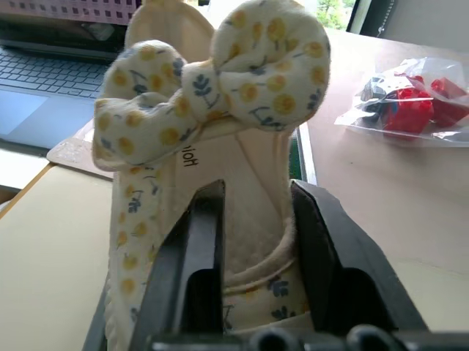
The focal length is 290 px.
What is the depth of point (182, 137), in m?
0.09
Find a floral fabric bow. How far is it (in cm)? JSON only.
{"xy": [262, 80], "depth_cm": 7.2}
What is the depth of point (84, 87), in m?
0.43
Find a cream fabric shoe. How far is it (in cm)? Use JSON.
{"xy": [183, 126], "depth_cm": 8.4}
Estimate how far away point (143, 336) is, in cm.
5.1
